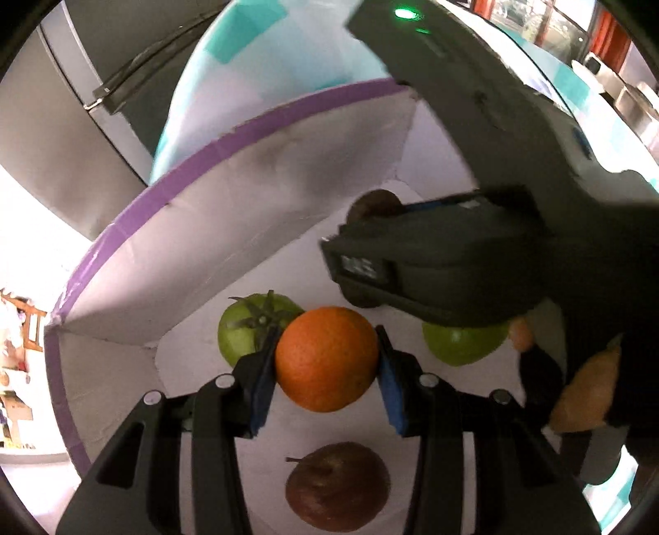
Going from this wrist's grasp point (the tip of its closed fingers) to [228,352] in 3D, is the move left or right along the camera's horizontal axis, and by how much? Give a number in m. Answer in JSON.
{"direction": "left", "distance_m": 0.059}

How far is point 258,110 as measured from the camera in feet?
0.423

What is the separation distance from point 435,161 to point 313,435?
0.758 ft

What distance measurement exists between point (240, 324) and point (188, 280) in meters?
0.057

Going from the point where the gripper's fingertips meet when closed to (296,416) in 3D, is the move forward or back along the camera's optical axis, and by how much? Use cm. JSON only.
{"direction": "forward", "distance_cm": 3.2}

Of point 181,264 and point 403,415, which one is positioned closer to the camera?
point 403,415

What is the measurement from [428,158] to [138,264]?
22.1cm

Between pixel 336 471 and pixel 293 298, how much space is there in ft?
0.419

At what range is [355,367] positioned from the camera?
88 millimetres

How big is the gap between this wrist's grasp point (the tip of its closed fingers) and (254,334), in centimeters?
4.4

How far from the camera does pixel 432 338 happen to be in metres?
0.149

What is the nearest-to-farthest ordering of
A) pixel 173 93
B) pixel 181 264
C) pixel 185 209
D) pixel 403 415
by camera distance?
pixel 403 415 < pixel 185 209 < pixel 181 264 < pixel 173 93

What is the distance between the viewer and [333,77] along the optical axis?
13.3cm

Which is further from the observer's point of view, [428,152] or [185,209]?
[428,152]

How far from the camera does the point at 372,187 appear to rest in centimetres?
21.9

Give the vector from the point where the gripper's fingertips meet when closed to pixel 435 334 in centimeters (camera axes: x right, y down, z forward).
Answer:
(6.6, 0.4, 1.5)

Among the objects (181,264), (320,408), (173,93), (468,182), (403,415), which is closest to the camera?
(403,415)

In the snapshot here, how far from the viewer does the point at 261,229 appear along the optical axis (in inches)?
6.92

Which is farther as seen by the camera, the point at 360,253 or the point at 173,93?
the point at 173,93

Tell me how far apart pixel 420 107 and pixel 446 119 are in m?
0.139

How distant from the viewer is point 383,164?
19.9cm

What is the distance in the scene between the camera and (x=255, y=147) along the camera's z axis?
0.398 feet

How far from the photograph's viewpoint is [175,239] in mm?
128

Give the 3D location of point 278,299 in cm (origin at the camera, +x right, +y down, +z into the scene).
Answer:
(-3.2, 1.8, 15.9)

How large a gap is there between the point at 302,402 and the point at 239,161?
121 millimetres

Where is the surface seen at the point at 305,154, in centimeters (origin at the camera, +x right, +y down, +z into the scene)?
(-1.5, -7.3, 14.5)

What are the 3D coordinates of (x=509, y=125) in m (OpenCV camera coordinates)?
(0.034, -0.027, 0.033)
